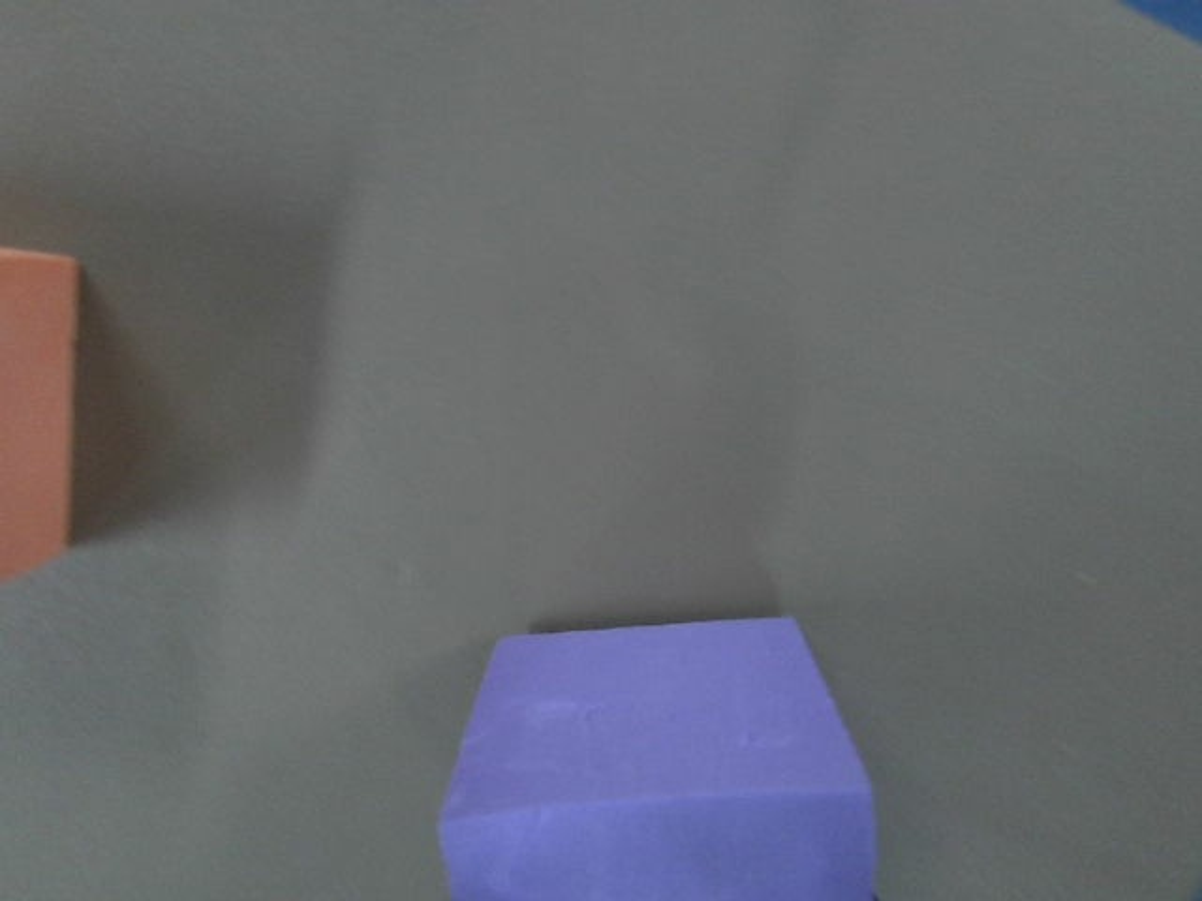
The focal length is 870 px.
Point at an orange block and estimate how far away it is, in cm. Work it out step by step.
Location: (40, 282)
Edges: (39, 254), (39, 564)
Span in pixels = 564 - 254 = 310 px
True span ~ 6.2 cm
Distance from the camera = focal length * true span / span in pixels = 870 * 6.2 / 310 = 17.4 cm
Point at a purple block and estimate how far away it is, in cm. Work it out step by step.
Location: (648, 761)
Edges: (459, 760), (857, 760)
Span in pixels = 857 - 459 = 398 px
True span ~ 5.7 cm
Distance from the camera = focal length * true span / span in pixels = 870 * 5.7 / 398 = 12.5 cm
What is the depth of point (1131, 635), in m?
0.18
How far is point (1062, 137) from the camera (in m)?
0.16
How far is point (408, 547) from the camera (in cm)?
18.6
